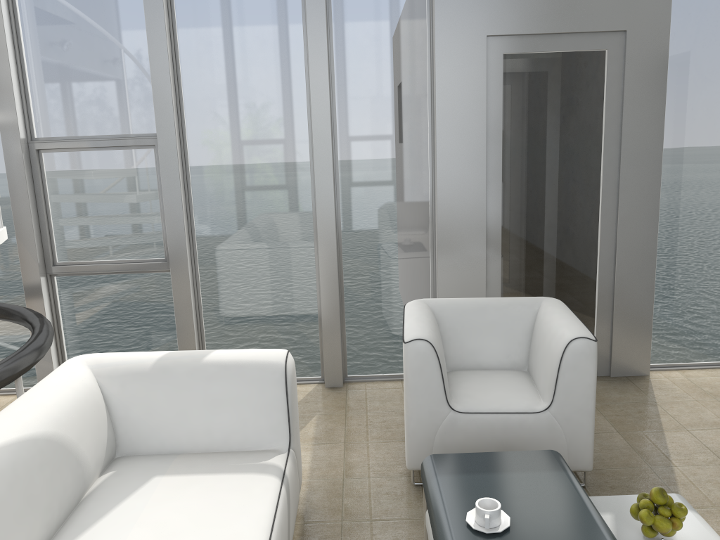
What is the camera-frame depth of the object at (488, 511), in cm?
187.9
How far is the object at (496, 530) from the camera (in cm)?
188.9
